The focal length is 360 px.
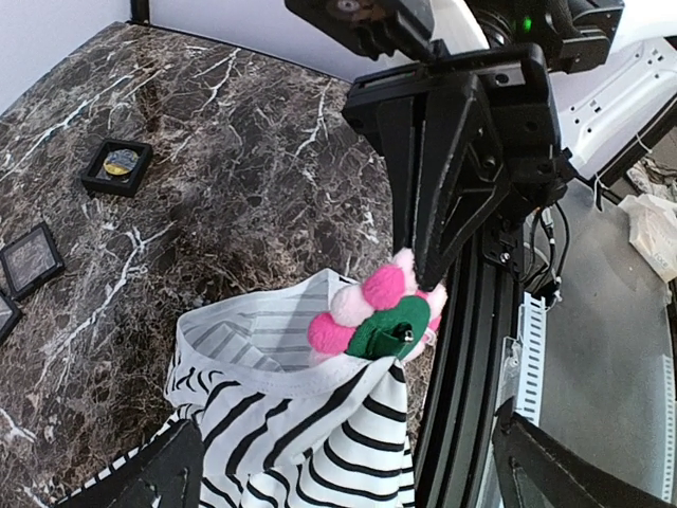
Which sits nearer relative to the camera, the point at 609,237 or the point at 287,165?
the point at 287,165

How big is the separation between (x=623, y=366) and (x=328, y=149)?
1.821ft

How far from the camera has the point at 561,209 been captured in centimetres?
52.8

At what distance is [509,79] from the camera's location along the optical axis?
0.134 metres

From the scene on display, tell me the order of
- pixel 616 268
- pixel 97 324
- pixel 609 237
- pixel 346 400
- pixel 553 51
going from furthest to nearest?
1. pixel 609 237
2. pixel 616 268
3. pixel 97 324
4. pixel 553 51
5. pixel 346 400

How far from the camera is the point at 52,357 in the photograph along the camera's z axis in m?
0.264

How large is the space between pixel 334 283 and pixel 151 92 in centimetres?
38.6

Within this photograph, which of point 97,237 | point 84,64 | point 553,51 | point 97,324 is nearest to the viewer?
point 553,51

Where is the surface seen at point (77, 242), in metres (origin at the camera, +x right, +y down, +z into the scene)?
(-0.278, -0.008, 0.324)

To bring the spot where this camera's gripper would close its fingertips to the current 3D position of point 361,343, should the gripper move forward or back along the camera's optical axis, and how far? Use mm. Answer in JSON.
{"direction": "forward", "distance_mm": 44}

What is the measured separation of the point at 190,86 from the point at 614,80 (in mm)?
561

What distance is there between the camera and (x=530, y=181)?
0.166 metres

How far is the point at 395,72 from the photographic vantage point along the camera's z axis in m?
0.165

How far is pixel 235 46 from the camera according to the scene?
0.556m

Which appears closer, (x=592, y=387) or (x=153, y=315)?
(x=153, y=315)

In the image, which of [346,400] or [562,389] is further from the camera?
[562,389]

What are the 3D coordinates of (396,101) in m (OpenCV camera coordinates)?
(0.027, -0.067, 0.152)

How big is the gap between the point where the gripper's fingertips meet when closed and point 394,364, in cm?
4.9

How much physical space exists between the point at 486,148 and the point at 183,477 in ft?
0.575

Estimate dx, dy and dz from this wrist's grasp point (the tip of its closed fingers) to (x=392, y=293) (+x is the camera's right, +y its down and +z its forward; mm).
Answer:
(18, -39, 33)

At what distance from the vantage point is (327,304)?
1.148 feet

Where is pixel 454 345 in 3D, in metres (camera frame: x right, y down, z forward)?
(0.131, 0.104, 0.377)

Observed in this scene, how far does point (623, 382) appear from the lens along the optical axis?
404 mm

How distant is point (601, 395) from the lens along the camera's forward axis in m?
0.385

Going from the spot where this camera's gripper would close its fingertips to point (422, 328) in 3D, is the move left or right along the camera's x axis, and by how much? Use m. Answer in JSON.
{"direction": "right", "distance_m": 0.033}

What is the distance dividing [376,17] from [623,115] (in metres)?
0.362

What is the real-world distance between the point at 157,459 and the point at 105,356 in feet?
0.906
